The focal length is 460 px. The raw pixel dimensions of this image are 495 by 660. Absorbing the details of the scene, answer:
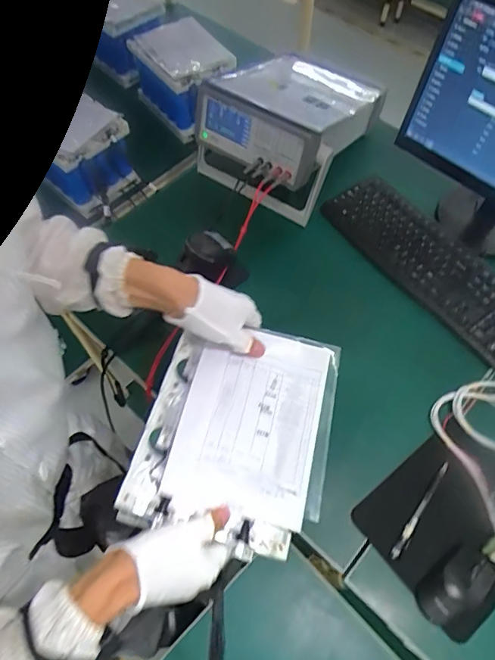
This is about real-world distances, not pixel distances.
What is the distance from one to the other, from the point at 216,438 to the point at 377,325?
0.433m

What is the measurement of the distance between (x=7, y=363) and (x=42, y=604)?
0.644 feet

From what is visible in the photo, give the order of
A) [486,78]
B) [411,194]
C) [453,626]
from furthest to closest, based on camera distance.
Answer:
[411,194], [486,78], [453,626]

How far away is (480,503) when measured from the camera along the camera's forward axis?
64.3 centimetres

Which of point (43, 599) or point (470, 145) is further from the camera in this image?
point (470, 145)

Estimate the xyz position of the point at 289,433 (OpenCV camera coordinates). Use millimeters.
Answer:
(46, 114, 507)

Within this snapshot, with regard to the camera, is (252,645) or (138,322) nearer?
(252,645)

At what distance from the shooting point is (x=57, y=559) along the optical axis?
53.1cm

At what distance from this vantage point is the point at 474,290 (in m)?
0.814

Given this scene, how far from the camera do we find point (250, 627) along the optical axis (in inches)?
25.56

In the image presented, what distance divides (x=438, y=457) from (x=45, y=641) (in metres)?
0.556

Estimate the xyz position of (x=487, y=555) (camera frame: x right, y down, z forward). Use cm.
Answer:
(31.4, 29.6, 60.2)

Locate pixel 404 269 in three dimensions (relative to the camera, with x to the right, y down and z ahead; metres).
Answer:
(0.288, -0.112, 0.844)

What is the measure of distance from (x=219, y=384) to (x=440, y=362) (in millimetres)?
420

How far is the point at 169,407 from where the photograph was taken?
503mm

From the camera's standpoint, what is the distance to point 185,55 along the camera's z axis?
3.711 feet

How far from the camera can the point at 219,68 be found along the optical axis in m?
1.094

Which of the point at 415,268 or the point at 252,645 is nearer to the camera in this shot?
the point at 252,645

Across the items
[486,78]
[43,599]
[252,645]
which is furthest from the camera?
[486,78]

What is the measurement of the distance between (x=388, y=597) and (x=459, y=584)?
0.295ft

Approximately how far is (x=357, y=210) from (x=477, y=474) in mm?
522

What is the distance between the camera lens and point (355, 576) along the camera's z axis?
615 mm

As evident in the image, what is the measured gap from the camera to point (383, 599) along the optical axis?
60.4cm
